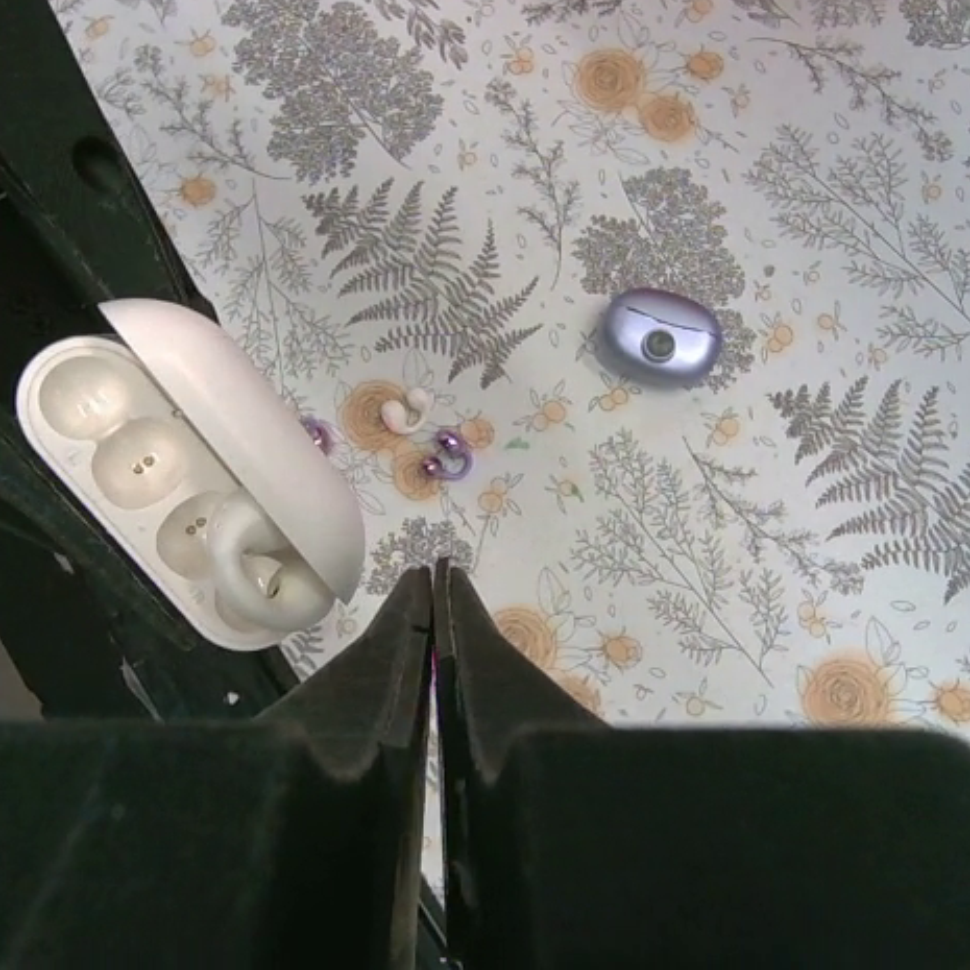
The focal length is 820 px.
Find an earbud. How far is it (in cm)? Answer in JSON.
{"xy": [288, 599], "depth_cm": 14.4}
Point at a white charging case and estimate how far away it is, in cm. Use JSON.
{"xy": [155, 422], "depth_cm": 14.6}
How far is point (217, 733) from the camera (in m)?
0.034
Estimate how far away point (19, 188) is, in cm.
14.4
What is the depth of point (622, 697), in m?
0.430
